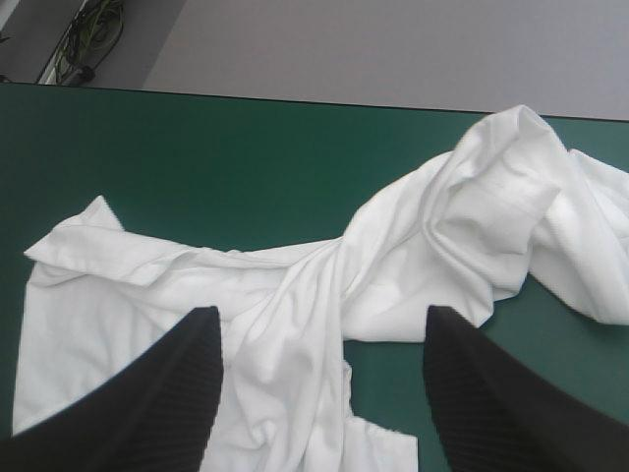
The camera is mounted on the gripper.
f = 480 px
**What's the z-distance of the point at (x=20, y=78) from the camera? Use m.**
Approximately 2.23 meters

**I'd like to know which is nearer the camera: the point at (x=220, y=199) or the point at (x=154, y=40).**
The point at (x=220, y=199)

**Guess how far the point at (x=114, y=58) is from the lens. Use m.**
Approximately 2.24 meters

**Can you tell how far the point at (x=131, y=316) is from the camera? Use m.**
Approximately 0.45 meters

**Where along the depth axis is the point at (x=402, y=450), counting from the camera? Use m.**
Approximately 0.32 meters

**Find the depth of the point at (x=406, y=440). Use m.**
Approximately 0.32 meters

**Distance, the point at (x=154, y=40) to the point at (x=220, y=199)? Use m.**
Approximately 1.95 meters

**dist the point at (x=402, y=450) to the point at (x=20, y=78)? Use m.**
Approximately 2.48 meters

